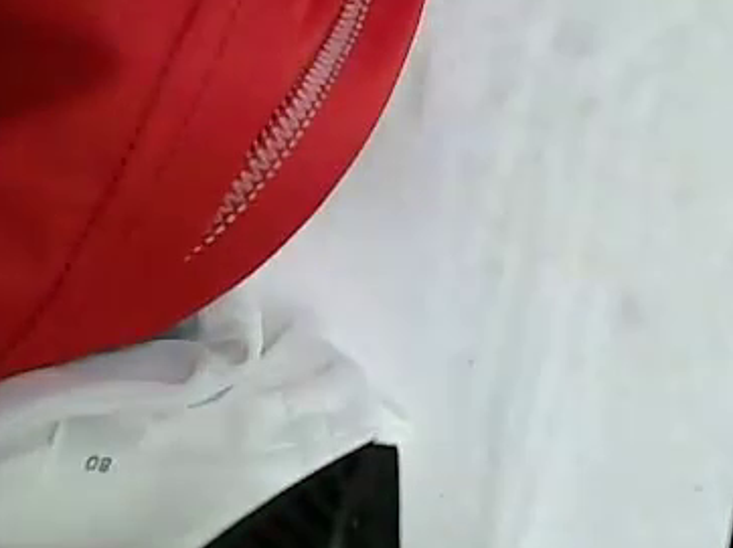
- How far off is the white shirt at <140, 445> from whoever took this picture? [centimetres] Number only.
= 17.3
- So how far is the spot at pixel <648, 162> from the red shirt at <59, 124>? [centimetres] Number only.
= 12.5
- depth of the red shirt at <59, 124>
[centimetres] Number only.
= 15.0
